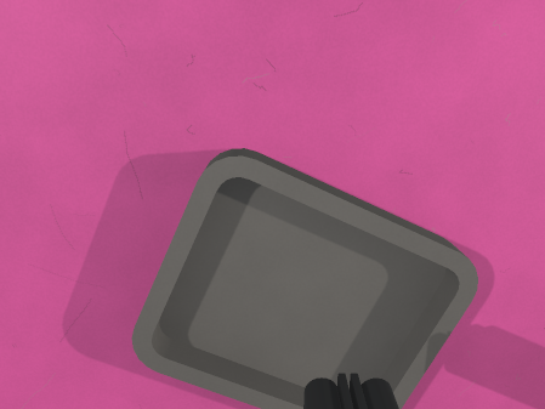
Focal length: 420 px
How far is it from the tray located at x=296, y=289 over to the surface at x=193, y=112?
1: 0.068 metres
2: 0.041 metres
1: 0.068 metres
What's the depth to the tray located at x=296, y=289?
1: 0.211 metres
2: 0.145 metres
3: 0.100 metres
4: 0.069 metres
2: 0.145 metres
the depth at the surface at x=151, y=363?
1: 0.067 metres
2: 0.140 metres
2: 0.140 metres
